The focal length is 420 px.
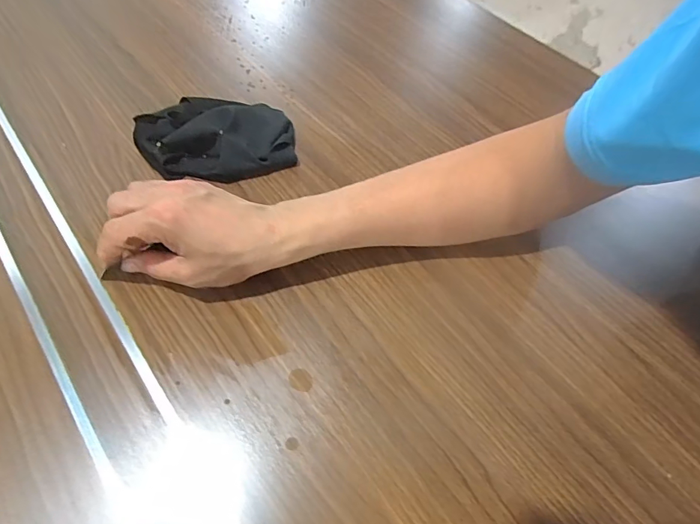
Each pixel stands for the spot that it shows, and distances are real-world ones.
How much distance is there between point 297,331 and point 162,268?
11.6 cm

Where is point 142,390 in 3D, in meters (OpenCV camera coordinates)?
(-0.152, 0.095, 0.299)

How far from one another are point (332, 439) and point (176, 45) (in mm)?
536

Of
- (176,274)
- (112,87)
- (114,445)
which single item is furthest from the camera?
(112,87)

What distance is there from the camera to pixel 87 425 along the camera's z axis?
11.00 inches

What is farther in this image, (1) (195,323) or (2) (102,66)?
(2) (102,66)

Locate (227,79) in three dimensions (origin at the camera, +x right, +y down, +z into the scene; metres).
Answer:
(-0.148, -0.218, 0.532)

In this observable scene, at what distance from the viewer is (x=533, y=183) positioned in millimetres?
343

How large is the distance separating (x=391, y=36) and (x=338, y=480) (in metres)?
0.56

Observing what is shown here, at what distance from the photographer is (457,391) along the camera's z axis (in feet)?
1.03

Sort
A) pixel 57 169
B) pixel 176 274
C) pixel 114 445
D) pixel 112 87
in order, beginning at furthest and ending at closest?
pixel 112 87 > pixel 57 169 > pixel 176 274 > pixel 114 445

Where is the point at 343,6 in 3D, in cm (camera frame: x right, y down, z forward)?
(-1.0, -36.5, 64.8)

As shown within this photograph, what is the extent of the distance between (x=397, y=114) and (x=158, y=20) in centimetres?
36.3

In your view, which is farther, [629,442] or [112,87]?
[112,87]

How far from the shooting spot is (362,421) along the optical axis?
296 millimetres

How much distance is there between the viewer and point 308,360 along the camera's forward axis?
321mm

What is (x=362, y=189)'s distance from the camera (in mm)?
353

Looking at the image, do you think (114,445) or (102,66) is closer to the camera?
(114,445)

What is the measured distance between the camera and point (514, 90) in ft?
1.80

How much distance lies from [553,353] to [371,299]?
6.03 inches

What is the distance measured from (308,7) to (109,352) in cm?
56.0

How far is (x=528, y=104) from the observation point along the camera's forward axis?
0.53 metres

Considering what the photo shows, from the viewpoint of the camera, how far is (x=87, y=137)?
458mm
